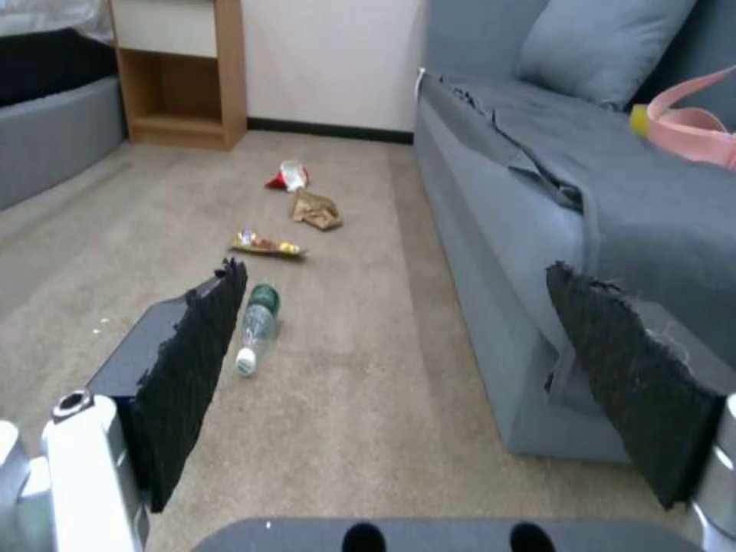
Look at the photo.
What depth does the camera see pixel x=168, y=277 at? The depth is 33.1 inches.
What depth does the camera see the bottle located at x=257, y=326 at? The depth is 26.4 inches.
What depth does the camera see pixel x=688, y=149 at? The depth is 26.7 inches.
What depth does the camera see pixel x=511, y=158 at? The depth is 22.9 inches.
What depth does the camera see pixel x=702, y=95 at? The depth is 33.4 inches.
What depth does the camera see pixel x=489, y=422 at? The depth is 24.0 inches.
